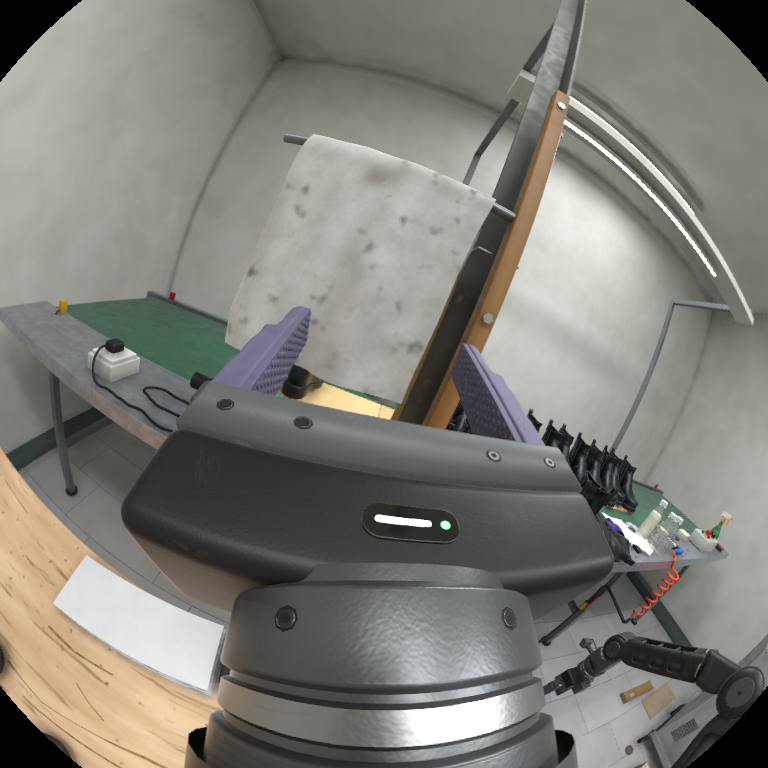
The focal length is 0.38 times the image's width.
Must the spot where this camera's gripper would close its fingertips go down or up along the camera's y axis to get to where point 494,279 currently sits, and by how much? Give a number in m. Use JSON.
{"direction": "up", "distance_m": 0.063}

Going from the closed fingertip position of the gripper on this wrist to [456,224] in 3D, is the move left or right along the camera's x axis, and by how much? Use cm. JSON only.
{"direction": "right", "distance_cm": 6.1}

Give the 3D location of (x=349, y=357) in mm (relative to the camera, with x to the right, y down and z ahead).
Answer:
(-29, -22, 244)

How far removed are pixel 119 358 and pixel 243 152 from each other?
1726 mm

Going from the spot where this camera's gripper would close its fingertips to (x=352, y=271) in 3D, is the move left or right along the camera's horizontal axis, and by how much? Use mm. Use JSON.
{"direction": "left", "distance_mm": 25}

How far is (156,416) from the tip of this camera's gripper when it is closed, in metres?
0.509

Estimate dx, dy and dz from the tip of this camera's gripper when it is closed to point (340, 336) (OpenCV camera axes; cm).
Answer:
(-3.6, -1.2, 5.2)

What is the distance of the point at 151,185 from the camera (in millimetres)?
967

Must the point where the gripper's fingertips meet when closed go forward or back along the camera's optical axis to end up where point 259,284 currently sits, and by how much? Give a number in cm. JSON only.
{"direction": "forward", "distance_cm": 4.6}

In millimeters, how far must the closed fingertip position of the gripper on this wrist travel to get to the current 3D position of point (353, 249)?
96

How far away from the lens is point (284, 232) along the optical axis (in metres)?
0.219

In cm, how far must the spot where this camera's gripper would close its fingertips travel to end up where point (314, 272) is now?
9.8

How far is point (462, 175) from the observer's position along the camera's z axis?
4.613 ft

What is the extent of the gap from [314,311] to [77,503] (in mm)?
1527

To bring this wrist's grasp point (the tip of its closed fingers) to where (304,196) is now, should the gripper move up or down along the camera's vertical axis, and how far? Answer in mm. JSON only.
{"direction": "up", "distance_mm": 134}

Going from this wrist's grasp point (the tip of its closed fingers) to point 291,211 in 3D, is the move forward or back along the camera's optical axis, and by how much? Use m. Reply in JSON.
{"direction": "forward", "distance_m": 0.030}

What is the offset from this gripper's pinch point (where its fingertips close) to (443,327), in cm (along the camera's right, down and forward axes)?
(6.1, -3.2, 11.2)

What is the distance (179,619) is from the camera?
294 mm

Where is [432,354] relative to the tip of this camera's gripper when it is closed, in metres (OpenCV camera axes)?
(0.051, -0.004, 0.120)

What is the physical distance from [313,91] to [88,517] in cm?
268.8
